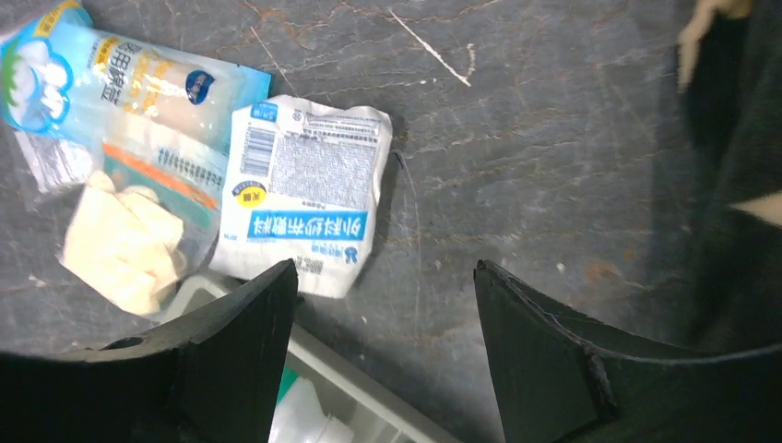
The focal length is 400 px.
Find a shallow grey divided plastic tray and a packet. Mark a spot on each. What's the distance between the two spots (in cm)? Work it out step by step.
Shallow grey divided plastic tray: at (384, 420), depth ≈ 23.6 cm
Packet: at (308, 157), depth ≈ 23.3 cm
Offset in the image plane ≈ 16.2 cm
Depth offset = 23.6 - 23.3 = 0.3 cm
Total distance = sqrt(offset in the image plane^2 + depth offset^2) = sqrt(16.2^2 + 0.3^2) = 16.2 cm
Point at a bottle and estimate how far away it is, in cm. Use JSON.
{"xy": [302, 425], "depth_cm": 21.8}
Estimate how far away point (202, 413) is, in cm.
7.4
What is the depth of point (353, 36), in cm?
24.7
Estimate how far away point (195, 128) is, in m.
0.25
